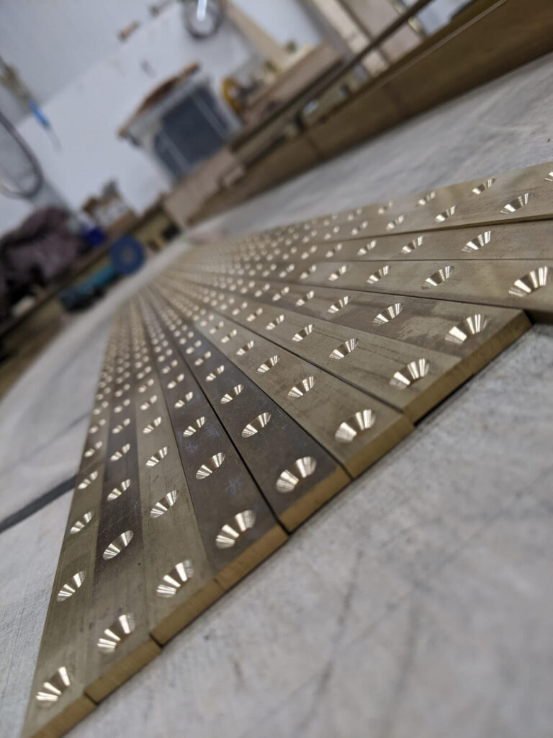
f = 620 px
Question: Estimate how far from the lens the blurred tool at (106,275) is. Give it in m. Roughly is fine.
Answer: 1.78 metres

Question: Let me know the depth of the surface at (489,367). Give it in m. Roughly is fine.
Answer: 0.37 metres

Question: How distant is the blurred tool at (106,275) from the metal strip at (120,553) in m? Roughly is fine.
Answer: 1.49 metres

